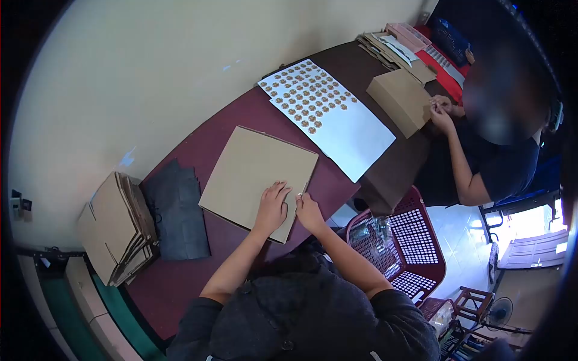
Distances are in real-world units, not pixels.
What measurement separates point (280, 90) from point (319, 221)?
57.6cm

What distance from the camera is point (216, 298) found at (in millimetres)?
292

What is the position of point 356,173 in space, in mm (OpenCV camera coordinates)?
(236, -35, 650)

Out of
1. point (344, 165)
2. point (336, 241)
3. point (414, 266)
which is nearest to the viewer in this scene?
point (336, 241)

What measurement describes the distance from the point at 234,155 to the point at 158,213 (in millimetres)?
396

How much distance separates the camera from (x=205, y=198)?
1.802 feet

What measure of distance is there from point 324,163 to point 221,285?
0.56 meters

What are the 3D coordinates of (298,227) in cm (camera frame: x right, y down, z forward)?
(2.3, 15.5, 63.6)

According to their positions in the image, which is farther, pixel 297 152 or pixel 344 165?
pixel 297 152

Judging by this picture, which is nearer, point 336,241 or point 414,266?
point 336,241

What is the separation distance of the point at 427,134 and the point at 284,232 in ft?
2.52

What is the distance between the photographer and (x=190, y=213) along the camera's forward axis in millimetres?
603

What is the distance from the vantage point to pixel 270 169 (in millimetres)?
788

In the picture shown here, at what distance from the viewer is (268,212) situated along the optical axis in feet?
1.66

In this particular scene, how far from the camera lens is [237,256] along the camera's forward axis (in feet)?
1.37

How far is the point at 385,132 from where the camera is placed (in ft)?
2.31

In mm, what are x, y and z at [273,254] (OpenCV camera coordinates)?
(-65, 246, 603)

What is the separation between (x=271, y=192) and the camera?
1.757 feet

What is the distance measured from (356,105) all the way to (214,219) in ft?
2.48

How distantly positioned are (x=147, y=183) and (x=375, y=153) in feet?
3.28

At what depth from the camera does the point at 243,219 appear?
54.7 cm

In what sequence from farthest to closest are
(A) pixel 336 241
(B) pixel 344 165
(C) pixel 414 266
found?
(C) pixel 414 266, (B) pixel 344 165, (A) pixel 336 241
